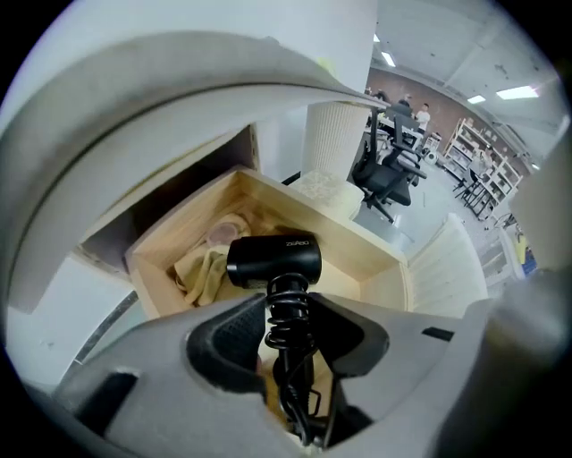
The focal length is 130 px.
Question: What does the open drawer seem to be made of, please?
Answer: Light-coloured wood.

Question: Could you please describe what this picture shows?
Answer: A gripper holds a black hair dryer with its cord wrapped around the handle over an open drawer with a cloth inside, with office chairs, shelves and people in the room behind.

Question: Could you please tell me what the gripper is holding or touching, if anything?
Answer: It is holding a black hair dryer by its handle.

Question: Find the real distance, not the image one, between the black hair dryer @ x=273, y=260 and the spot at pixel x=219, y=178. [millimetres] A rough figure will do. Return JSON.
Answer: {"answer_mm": 158}

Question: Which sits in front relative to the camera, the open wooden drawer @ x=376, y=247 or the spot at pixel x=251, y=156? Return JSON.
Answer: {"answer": "open wooden drawer @ x=376, y=247"}

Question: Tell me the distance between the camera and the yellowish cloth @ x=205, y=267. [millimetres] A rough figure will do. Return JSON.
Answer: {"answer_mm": 190}

